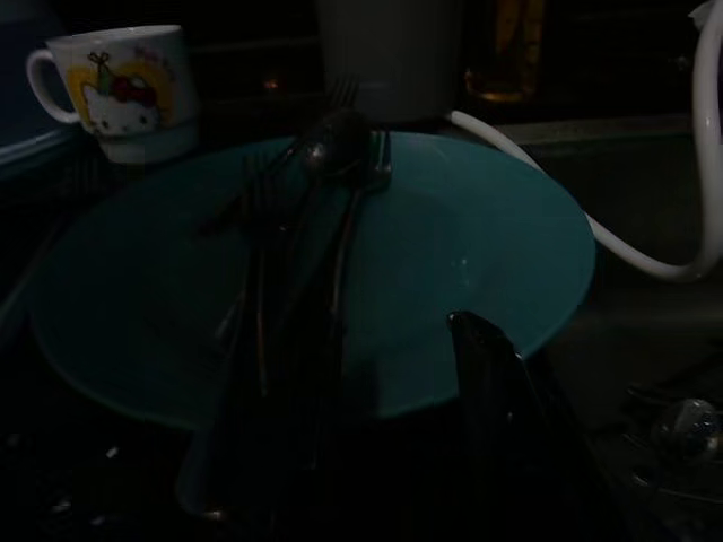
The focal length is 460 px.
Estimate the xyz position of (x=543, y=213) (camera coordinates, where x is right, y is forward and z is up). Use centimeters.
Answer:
(7.0, 18.2, 2.0)

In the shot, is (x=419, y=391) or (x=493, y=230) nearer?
(x=419, y=391)

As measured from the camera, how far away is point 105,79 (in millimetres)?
290

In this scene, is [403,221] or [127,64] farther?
[127,64]

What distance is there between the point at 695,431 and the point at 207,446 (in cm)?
42.0

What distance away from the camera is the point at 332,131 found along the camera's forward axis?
25.4 centimetres

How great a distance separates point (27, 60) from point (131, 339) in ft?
0.94

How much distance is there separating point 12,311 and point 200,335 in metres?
0.10

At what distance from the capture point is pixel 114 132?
0.31m

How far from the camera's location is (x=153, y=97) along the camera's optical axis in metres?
0.30

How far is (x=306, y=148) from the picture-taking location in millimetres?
254

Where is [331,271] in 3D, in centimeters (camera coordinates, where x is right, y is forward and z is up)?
(-1.4, 18.6, -0.2)

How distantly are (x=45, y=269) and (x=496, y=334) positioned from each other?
6.65 inches

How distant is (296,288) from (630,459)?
33.4 cm

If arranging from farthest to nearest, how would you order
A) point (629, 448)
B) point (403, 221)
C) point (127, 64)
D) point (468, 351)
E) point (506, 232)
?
point (629, 448), point (127, 64), point (403, 221), point (506, 232), point (468, 351)

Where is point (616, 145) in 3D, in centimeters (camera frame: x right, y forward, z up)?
(20.7, 38.2, 10.0)

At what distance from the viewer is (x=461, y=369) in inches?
3.66

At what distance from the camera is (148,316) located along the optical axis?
170 millimetres

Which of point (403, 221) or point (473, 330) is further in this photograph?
point (403, 221)

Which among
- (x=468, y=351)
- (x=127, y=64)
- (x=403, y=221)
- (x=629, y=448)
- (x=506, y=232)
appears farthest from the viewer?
(x=629, y=448)

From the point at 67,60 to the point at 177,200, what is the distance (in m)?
0.14

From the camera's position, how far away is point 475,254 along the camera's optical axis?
183mm

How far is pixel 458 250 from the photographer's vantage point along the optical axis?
19.0 cm
